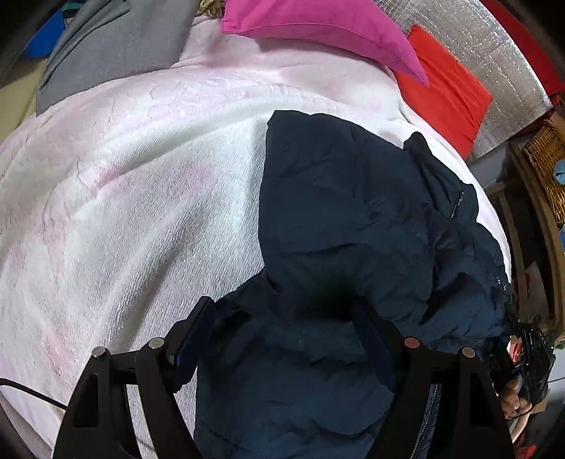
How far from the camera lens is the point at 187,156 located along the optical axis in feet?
0.52

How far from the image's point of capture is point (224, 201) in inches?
6.07

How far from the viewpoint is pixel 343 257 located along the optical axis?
13.8 cm

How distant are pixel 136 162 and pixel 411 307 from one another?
0.821 ft

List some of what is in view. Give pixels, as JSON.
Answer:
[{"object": "red cloth", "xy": [445, 102]}, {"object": "magenta pillow", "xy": [317, 28]}, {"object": "silver quilted sheet", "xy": [494, 59]}, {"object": "navy padded jacket", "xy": [346, 211]}, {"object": "grey cushion", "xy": [116, 42]}, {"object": "wicker basket", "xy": [547, 159]}]

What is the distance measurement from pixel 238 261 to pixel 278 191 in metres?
0.06

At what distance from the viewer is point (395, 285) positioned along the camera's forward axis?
0.14m

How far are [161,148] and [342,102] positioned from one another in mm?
297

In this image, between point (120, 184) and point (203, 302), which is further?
point (120, 184)

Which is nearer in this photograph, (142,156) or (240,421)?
(240,421)

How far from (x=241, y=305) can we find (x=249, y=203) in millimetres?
77

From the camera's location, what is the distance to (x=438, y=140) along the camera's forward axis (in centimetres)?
40.1

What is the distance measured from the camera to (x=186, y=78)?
210 millimetres

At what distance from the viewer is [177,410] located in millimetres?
43

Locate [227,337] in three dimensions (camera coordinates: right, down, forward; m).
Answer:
(-0.033, 0.058, 0.120)

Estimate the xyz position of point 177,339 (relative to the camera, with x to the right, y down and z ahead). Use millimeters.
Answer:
(-42, 39, 73)

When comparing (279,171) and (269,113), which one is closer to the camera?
(279,171)

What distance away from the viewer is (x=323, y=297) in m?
0.13
